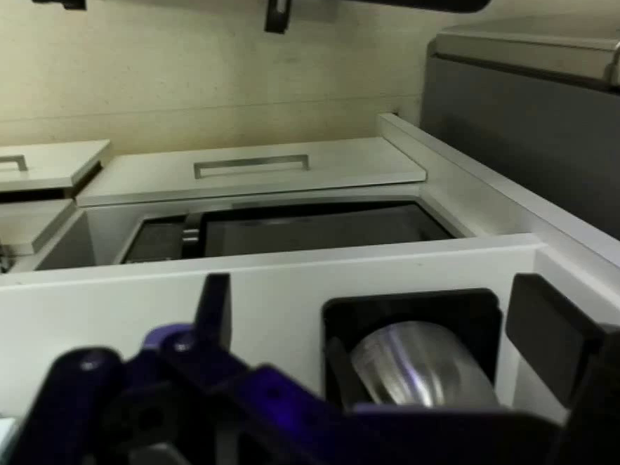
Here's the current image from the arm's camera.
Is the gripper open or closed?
The gripper is open, with its fingers spread apart.
The spot at column 415, row 364 vs the point at column 13, row 90: is the first one nearer the camera? Reply YES or NO.
YES
which of the point at column 171, row 248 and the point at column 406, row 178 does the camera see from farther away
The point at column 406, row 178
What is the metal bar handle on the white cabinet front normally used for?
Pulling it open
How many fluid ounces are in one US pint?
16 fluid ounces
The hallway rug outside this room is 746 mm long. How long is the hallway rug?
The hallway rug is 746 mm long.
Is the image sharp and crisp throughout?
No, the image looks soft and somewhat blurry, especially in the dark parts close to the camera.
